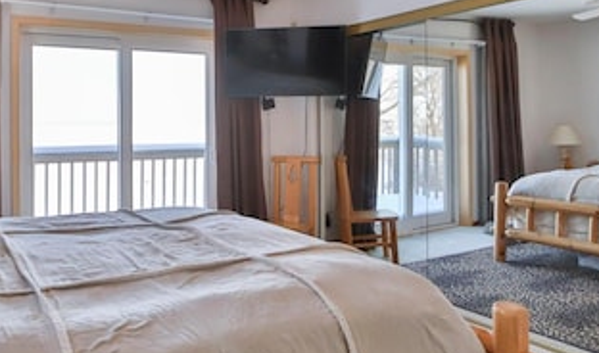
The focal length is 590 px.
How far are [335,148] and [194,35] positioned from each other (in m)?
1.49

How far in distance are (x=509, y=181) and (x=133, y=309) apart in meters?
3.10

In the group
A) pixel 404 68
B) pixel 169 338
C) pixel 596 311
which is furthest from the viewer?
pixel 404 68

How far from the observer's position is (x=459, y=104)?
4197 mm

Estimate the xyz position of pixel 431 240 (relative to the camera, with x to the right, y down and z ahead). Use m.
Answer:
(0.93, 0.47, 4.43)

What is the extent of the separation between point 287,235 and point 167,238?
456 millimetres

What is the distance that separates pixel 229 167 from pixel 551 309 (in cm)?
241

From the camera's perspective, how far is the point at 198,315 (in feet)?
4.44

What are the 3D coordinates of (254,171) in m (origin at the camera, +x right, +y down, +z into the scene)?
(-0.38, -0.04, 4.78)

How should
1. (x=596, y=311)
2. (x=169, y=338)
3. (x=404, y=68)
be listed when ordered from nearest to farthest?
(x=169, y=338) < (x=596, y=311) < (x=404, y=68)

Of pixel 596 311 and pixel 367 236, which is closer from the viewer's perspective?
pixel 596 311

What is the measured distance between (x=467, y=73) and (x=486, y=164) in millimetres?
609

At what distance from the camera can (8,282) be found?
1577 mm

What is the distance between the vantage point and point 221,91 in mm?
4651

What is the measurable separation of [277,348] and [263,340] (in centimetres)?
3

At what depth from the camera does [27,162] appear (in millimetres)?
3938

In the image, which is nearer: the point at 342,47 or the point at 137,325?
the point at 137,325

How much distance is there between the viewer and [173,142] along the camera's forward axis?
4.60 m

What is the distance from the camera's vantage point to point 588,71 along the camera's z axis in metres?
3.39

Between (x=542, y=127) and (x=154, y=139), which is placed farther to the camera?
(x=154, y=139)

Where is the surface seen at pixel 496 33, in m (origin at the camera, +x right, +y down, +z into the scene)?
(1.18, -0.87, 3.81)

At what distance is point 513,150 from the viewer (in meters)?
3.89

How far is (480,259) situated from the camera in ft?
13.7
